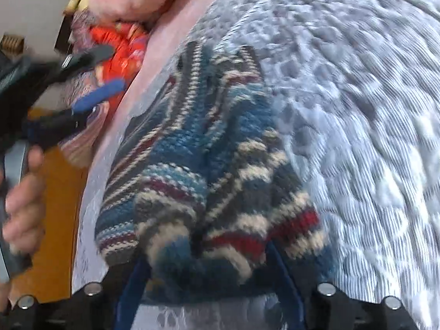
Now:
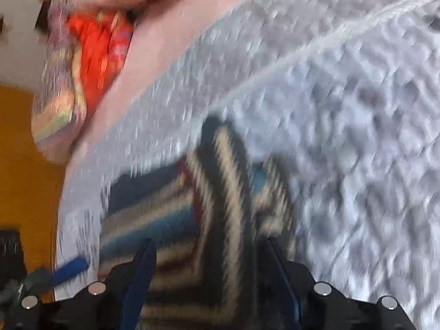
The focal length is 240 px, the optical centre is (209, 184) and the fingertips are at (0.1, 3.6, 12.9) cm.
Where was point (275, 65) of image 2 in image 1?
[252, 9]
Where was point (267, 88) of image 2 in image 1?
[247, 22]
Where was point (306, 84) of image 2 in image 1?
[270, 10]
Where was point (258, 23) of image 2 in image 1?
out of view
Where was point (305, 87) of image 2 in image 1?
[270, 12]
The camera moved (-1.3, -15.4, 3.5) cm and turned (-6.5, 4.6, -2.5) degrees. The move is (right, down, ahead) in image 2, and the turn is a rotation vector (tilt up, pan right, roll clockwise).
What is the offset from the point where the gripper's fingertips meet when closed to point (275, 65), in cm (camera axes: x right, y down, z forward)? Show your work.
Match in image 1: (252, 9)
Lens distortion: too large to triangulate
Estimated depth ≈ 19.9 cm
Right of the camera ≈ 6.2 cm
Down from the camera ≈ -11.2 cm
From the fingertips = (right, down, depth) − fingertips = (6.2, -11.2, 19.9) − (0.1, 3.6, 12.9) = (6.1, -14.8, 7.0) cm
Between the fingers? no
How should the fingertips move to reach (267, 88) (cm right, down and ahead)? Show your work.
Match in image 1: (247, 22)
Lens distortion: too large to triangulate
Estimated depth ≈ 20.2 cm
Right of the camera ≈ 5.3 cm
Down from the camera ≈ -8.8 cm
From the fingertips = (right, down, depth) − fingertips = (5.3, -8.8, 20.2) − (0.1, 3.6, 12.9) = (5.2, -12.4, 7.3) cm
Between the fingers? no
